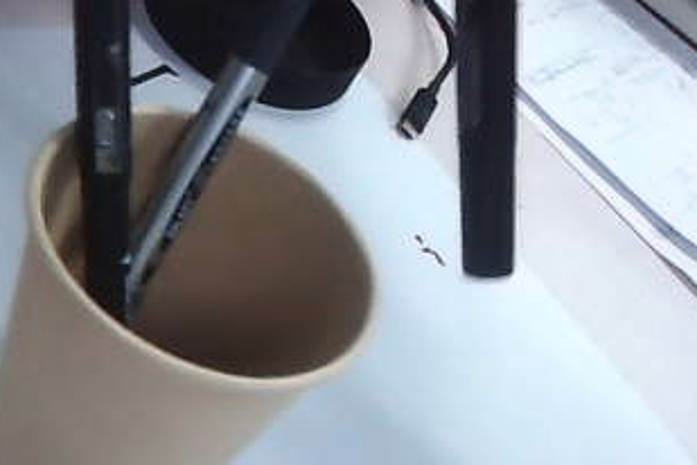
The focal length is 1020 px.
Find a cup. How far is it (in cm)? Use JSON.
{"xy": [116, 420], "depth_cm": 19.8}
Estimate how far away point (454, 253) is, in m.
0.40
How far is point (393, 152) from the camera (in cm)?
43.0
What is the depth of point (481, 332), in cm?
37.6
